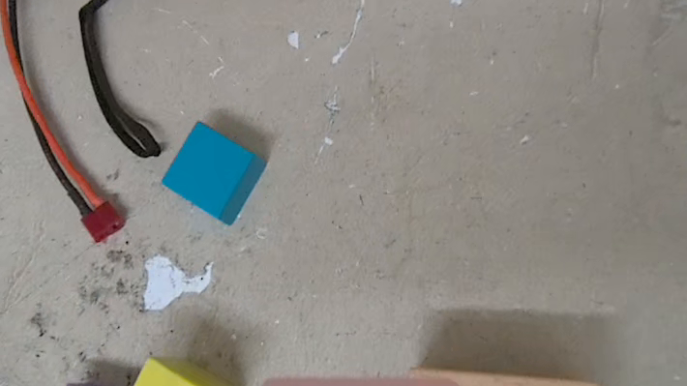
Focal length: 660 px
How wide is the teal wooden cube at (216, 170), for grasping purposes? I'd say 3.4 centimetres.
Depth of the teal wooden cube at (216, 170) from the viewer? About 26.1 centimetres.
